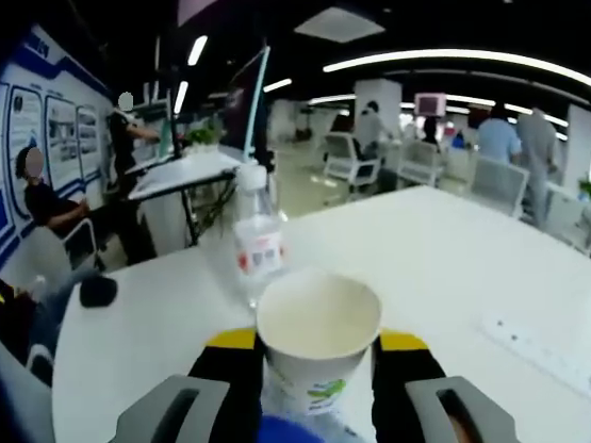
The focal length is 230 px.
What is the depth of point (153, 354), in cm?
19.1
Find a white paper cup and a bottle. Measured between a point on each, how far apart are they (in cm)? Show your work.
White paper cup: pixel (318, 318), depth ≈ 9.8 cm
Bottle: pixel (257, 228), depth ≈ 22.8 cm
Offset across the image ≈ 7.5 cm
Depth offset = 22.8 - 9.8 = 13.0 cm
Distance = √(offset across the image² + depth offset²) = √(7.5² + 13.0²) = 15.0 cm
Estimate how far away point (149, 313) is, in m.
0.248
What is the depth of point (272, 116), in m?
4.690
